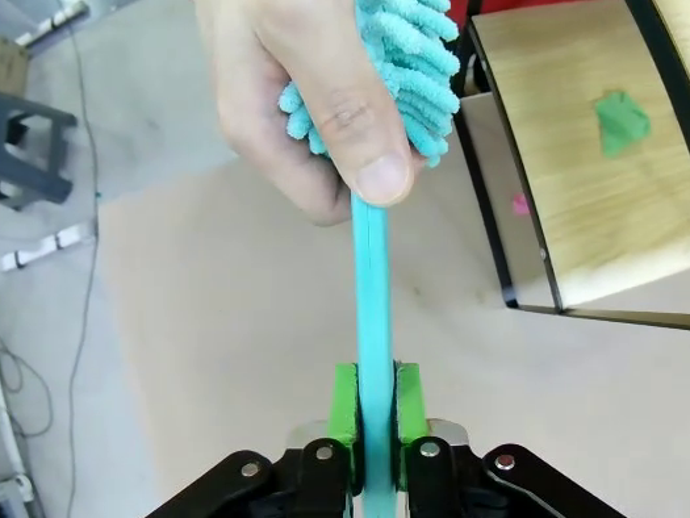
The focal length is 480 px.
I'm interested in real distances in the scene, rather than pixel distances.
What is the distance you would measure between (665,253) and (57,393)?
177.7 cm

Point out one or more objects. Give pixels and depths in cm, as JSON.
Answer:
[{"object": "teal fluffy duster", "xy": [372, 313], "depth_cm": 13.0}]

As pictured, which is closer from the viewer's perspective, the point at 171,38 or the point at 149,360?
the point at 149,360

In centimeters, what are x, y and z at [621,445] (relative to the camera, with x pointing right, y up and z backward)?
(27.3, -18.7, -39.5)

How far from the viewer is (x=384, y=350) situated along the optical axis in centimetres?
12.9

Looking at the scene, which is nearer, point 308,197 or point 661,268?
point 308,197

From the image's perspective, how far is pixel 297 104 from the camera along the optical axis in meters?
0.137

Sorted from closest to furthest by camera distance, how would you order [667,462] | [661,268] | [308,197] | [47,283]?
[308,197]
[661,268]
[667,462]
[47,283]

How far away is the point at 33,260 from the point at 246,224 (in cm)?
148.9

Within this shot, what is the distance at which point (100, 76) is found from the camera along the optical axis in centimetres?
154.6

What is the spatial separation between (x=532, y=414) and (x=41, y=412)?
5.612 ft

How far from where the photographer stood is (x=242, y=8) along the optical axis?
12.5 cm

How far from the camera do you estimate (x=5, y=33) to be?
5.351 ft

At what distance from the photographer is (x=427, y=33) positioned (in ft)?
0.443

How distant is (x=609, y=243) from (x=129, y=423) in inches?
59.97

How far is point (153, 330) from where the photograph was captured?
467 millimetres

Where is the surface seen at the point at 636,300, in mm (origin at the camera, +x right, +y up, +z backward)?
(284, -41, -404)

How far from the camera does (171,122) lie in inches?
58.01
